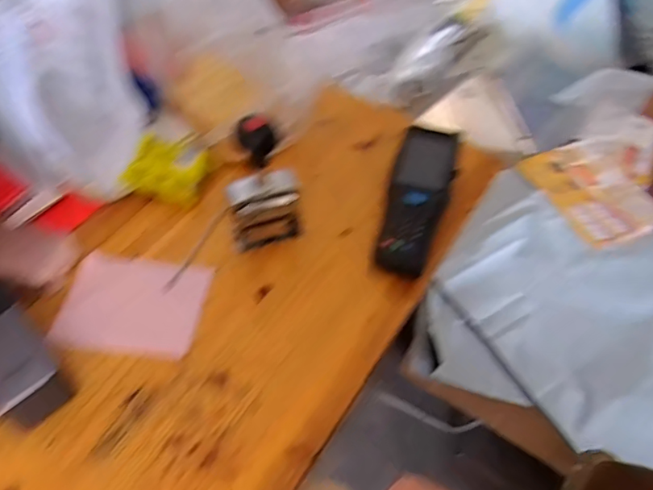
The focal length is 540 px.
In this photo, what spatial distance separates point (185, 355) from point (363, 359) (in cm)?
15.4

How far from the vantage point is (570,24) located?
1438 millimetres

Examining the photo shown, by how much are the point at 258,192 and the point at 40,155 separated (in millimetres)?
227

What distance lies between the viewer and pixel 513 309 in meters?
0.794

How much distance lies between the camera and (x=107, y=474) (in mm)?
409

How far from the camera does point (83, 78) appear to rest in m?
0.594

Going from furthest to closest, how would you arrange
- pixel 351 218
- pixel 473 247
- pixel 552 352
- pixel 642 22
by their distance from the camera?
pixel 642 22 > pixel 473 247 > pixel 552 352 > pixel 351 218

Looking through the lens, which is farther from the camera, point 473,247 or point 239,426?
point 473,247

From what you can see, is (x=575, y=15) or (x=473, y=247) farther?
(x=575, y=15)

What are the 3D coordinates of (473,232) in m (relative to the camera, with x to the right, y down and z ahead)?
(0.232, -0.020, 0.856)

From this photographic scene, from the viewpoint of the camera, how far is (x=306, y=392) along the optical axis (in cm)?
45.1

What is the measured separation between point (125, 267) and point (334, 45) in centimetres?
67.4

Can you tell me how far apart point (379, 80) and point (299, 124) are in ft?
1.107

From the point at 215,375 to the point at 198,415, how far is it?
35 millimetres

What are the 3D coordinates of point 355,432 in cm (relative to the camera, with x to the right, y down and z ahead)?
(5.0, 32.5, 94.1)

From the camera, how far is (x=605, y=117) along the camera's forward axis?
3.486ft

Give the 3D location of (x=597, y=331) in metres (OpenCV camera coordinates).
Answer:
(0.384, 0.123, 0.768)

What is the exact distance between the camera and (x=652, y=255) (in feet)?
2.721

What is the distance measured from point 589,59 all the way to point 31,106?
4.727 feet

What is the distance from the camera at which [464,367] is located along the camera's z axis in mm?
749

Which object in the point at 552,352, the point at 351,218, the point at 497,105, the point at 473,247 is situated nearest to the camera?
the point at 351,218

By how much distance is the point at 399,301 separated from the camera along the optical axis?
0.510 m

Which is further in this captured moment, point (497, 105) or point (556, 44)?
point (556, 44)
